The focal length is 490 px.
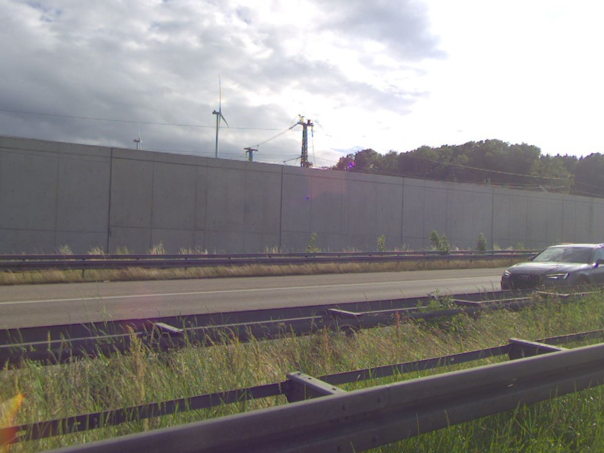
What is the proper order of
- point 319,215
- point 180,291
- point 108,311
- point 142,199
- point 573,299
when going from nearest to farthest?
1. point 573,299
2. point 108,311
3. point 180,291
4. point 142,199
5. point 319,215

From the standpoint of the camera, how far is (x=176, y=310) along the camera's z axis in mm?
9552

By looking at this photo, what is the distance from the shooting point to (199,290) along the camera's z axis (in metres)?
13.2

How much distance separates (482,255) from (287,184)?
12674 mm

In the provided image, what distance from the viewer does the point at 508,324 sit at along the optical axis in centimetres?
621

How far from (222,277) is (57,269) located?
5716 millimetres

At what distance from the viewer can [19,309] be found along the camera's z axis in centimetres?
922

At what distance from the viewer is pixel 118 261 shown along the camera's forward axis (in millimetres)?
17818

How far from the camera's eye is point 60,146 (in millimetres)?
22090

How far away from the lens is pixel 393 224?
114 ft

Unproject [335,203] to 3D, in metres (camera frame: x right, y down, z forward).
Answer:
(2.06, -1.43, 31.65)

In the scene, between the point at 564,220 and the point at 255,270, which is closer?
the point at 255,270

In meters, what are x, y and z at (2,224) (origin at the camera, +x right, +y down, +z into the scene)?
(-13.30, -0.11, 20.73)

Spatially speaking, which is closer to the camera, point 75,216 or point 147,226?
point 75,216

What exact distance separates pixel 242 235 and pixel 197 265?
26.7ft

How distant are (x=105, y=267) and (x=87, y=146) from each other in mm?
7789

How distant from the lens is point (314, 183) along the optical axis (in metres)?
30.6

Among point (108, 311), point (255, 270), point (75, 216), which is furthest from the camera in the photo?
point (75, 216)

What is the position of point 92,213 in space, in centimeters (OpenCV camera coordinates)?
(-1011, -60, 2293)

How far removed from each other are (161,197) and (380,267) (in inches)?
459

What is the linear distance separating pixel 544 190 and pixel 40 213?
40.8 metres

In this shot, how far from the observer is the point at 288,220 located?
2955 cm

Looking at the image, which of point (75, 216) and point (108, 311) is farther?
point (75, 216)
